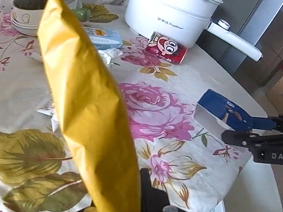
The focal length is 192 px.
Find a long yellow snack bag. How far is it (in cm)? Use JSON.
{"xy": [82, 92], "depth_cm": 6.0}
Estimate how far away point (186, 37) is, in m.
0.421
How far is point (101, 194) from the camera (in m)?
0.063
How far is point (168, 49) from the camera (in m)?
0.388
